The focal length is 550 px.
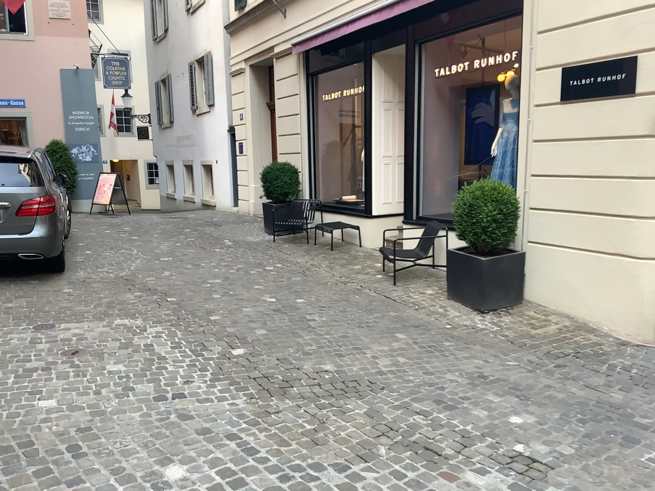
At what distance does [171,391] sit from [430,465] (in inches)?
67.3

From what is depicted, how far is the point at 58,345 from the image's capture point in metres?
4.30

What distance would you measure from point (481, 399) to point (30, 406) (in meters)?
2.88

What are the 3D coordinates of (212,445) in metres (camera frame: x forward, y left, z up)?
(2.89, 0.58, -1.06)

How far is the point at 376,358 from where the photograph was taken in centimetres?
451

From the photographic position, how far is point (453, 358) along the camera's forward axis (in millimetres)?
4664

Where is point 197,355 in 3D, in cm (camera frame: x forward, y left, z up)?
(427, 98, -86)

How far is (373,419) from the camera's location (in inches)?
132

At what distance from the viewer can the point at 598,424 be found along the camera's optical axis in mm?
3527

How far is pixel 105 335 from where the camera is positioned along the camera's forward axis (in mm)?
4617

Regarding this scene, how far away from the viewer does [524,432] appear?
3.33m

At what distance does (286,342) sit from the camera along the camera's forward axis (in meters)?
4.73

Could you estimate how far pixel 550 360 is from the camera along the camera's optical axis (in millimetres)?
4816

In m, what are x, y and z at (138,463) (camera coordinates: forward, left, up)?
(2.68, 0.90, -1.06)
